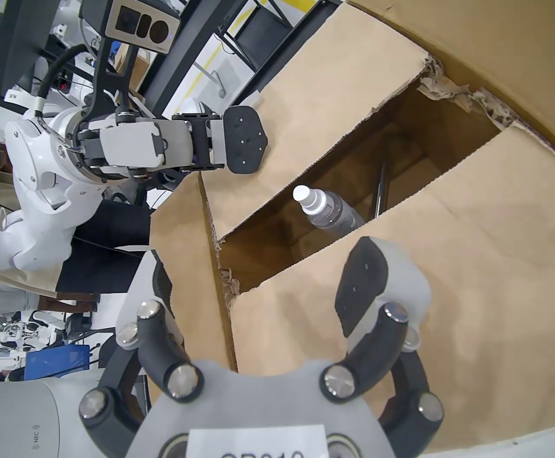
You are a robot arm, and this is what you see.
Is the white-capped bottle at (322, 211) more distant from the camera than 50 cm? no
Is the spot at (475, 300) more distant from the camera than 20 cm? no
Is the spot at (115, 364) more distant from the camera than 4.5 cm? yes
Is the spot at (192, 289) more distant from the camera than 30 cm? no
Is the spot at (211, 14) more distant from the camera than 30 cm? yes
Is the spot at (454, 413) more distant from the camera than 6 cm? yes
